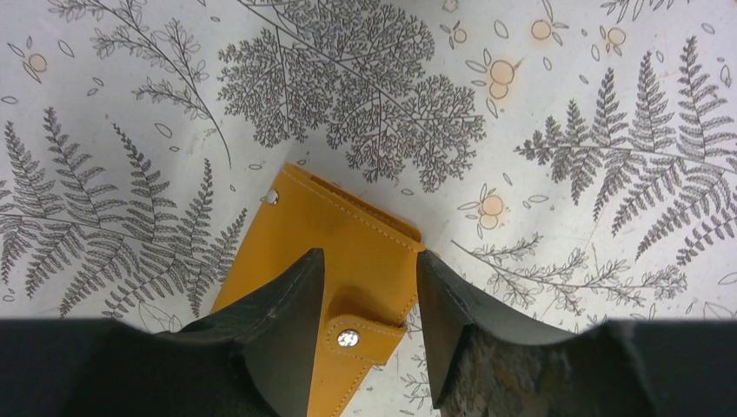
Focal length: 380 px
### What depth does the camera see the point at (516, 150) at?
Approximately 173 millimetres

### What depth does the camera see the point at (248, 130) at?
Approximately 169 millimetres

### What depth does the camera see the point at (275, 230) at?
Approximately 165 millimetres

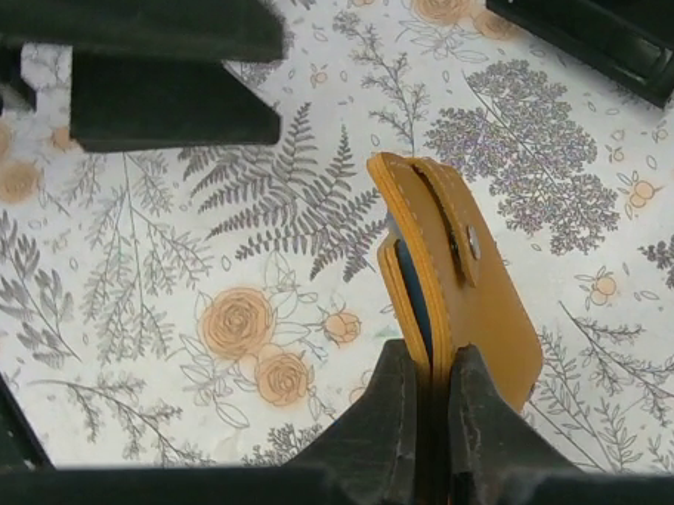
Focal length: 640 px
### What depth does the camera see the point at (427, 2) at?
Approximately 408 millimetres

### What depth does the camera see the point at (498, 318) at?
Approximately 158 millimetres

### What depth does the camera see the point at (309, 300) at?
Approximately 344 millimetres

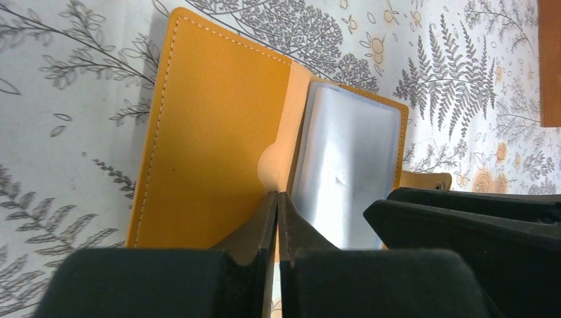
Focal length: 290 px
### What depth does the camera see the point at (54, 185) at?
Approximately 104 millimetres

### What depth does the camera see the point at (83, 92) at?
Approximately 106 millimetres

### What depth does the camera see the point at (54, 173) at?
Approximately 103 millimetres

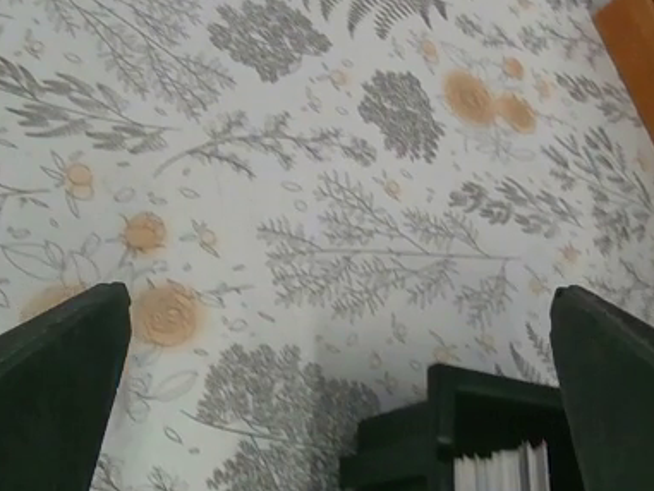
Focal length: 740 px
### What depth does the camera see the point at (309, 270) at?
Approximately 371 millimetres

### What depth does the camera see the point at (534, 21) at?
Approximately 540 millimetres

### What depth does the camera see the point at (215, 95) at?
Approximately 382 millimetres

